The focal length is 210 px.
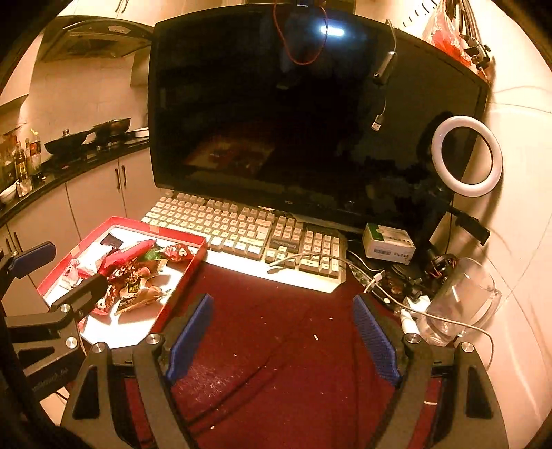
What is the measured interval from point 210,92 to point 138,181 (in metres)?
1.108

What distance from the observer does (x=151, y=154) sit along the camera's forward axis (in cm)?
43.4

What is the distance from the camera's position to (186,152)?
41.9 centimetres

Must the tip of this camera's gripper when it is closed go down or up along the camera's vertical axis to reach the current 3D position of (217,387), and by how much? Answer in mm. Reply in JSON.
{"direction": "down", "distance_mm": 137}

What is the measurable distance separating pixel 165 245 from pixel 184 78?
0.351 meters

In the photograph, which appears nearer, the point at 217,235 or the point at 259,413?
the point at 259,413

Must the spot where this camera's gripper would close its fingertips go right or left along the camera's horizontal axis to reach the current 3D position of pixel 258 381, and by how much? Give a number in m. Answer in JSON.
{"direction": "left", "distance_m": 0.029}

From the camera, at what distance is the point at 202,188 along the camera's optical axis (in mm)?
469

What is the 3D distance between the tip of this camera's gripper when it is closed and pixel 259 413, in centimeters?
16.8

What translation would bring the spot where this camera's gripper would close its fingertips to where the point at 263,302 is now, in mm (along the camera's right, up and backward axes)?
(-30, -63, -191)

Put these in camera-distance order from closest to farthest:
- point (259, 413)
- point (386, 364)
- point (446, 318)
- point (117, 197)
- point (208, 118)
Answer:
point (386, 364) → point (259, 413) → point (446, 318) → point (208, 118) → point (117, 197)

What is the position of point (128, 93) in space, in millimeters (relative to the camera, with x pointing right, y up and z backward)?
(-1274, 1202, -1089)

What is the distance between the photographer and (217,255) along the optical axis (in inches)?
15.18

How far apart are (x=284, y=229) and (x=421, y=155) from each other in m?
0.319

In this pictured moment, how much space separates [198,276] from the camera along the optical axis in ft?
1.109

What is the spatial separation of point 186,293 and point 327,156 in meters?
0.348

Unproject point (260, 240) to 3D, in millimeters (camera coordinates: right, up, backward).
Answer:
(-42, -4, -408)

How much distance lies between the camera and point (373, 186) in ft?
1.279

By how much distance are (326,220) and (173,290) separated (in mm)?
344

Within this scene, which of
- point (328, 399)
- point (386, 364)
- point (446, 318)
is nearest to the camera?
point (386, 364)

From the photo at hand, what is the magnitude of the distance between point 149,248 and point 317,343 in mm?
322

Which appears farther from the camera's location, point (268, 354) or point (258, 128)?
point (258, 128)

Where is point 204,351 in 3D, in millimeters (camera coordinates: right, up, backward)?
(-99, -145, -231)

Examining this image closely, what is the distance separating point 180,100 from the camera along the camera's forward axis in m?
0.345

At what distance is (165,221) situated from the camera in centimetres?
40.5

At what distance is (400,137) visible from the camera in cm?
31.7

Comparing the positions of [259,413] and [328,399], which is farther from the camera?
[328,399]
